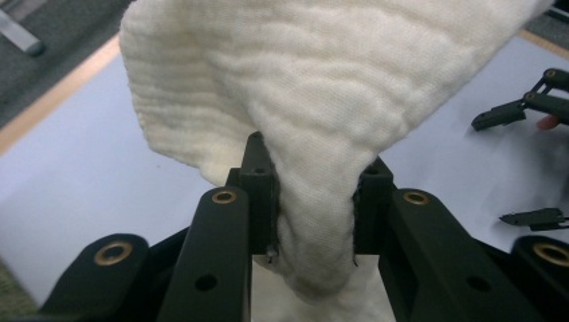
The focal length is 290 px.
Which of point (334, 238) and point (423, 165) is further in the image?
point (423, 165)

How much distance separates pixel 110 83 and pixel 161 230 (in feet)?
0.556

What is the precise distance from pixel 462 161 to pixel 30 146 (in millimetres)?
420

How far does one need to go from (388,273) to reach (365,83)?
0.170ft

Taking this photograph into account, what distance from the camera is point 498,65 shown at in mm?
314

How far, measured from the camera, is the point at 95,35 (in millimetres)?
1156

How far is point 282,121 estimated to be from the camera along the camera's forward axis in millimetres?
87

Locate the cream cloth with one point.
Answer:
[322, 81]

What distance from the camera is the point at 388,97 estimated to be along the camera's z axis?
77mm

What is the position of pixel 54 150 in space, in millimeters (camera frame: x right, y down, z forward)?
(-225, -10, 282)

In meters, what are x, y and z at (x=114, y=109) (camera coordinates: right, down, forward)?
(-0.174, -0.053, 0.297)

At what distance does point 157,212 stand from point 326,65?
0.233 metres

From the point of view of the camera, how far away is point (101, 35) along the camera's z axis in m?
1.157

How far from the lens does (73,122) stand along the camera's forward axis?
29.2cm

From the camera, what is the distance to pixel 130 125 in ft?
0.957

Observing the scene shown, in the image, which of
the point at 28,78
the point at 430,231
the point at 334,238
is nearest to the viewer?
the point at 430,231

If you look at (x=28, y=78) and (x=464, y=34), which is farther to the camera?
(x=28, y=78)

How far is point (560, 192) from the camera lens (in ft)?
0.878
